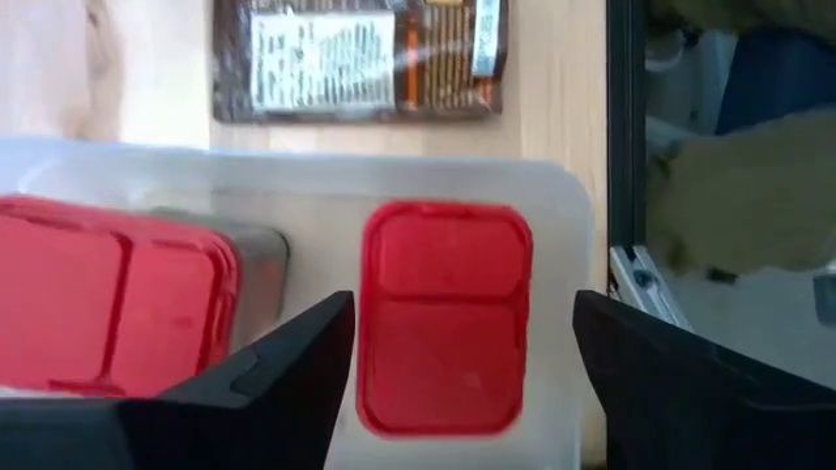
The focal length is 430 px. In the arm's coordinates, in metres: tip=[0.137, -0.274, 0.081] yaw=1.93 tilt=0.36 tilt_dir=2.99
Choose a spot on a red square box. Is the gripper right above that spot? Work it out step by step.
Red square box: at (444, 313)
Going straight down, the gripper lands at: (457, 310)
Gap right in the picture ≈ -0.003 m
Gap up in the picture ≈ -0.001 m
Picture right, in the arm's axes = (cos(yaw), sin(yaw)) = (cos(1.93), sin(1.93)) = (-0.352, 0.936)
Picture up, in the arm's axes = (-sin(yaw), cos(yaw)) = (-0.936, -0.352)
Move = gap right × picture right + gap up × picture up = -0.003 × (-0.352, 0.936) + (-0.001) × (-0.936, -0.352) = (0.002, -0.002) m
Target = tip + move = (0.137, -0.274) + (0.002, -0.002) = (0.139, -0.276) m
Distance to move = √(0.002² + (-0.002)²) = 0.003 m
Lined up (within 0.02 m)? 0.003 < 0.02, so yes
